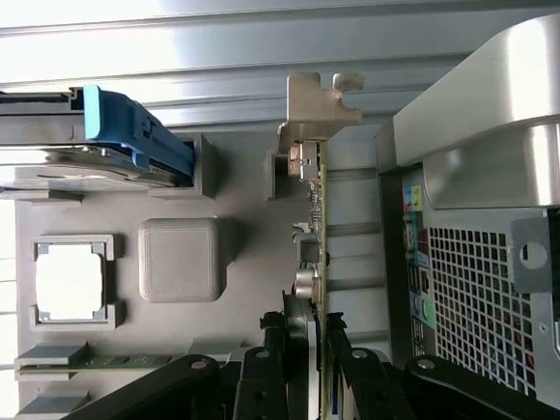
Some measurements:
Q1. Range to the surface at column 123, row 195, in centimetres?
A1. Approximately 27.0cm.

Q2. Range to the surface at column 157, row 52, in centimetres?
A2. Approximately 27.8cm.

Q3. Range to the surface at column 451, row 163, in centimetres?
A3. Approximately 19.9cm.

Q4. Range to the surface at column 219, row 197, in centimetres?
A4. Approximately 27.2cm.

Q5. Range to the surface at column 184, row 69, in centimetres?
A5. Approximately 27.8cm.

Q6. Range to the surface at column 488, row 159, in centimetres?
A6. Approximately 14.9cm.

